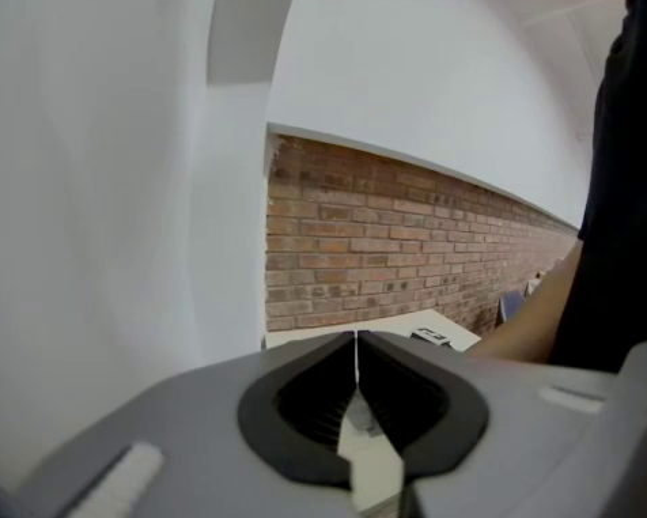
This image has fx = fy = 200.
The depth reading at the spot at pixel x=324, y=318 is 79 centimeters.
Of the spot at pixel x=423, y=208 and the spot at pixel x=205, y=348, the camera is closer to the spot at pixel x=205, y=348.
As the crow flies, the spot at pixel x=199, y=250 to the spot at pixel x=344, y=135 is 47 centimeters.
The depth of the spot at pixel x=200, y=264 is 44 centimeters.
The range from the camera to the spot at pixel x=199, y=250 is 43 centimeters.
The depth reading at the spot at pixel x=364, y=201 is 72 centimeters.
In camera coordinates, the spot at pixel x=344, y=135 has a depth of 50 centimeters.
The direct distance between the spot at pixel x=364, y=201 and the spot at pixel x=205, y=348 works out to 68 centimeters.
